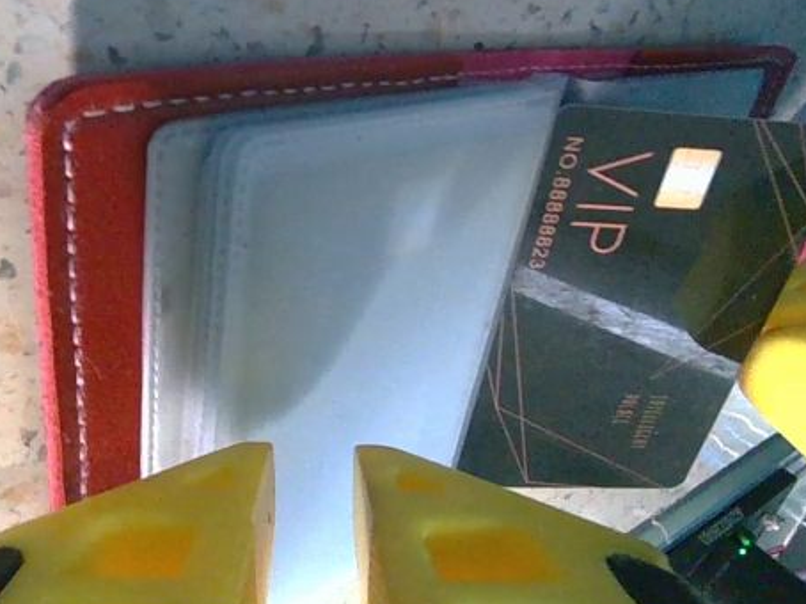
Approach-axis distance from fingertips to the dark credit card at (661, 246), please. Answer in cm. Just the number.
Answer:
4.2
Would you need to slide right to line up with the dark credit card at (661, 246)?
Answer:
Yes
